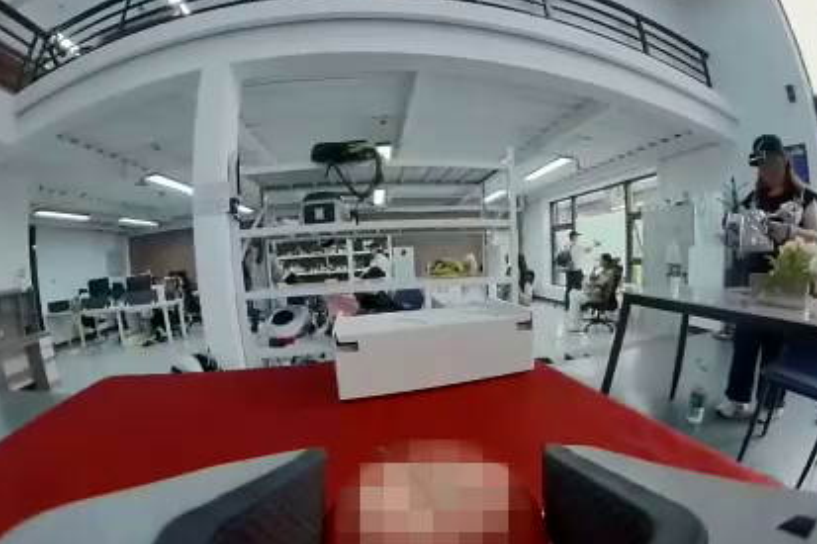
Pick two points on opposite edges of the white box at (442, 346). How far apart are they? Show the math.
Real size ≈ 24.6 cm
Edge pixels: (334, 359), (531, 337)
Size in pixels = √((531 − 334)² + (359 − 337)²) = 198 px
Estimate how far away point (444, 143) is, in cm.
402.9
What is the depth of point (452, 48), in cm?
173.8
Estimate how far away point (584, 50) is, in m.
1.878
